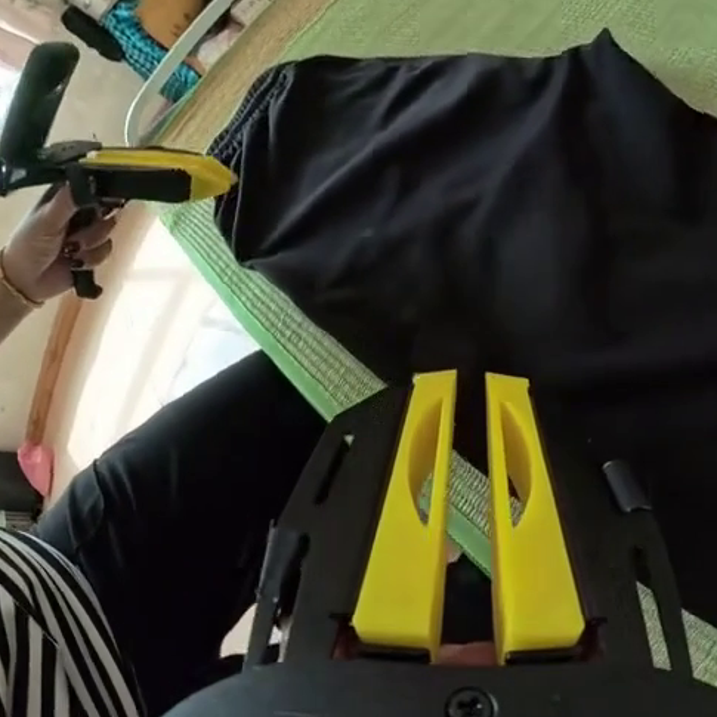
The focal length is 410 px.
> What's the camera-distance offset of pixel (340, 114) beyond pixel (611, 580)? A rough figure will do. Tell me briefly.
That's about 28 centimetres.
> How distant is pixel (228, 265) from pixel (169, 281)? A rough figure will do. Tell me briefly.
I get 150 centimetres.
> depth from camera for pixel (169, 281)
A rough figure will do. Tell me briefly.
It's roughly 171 centimetres from the lens.
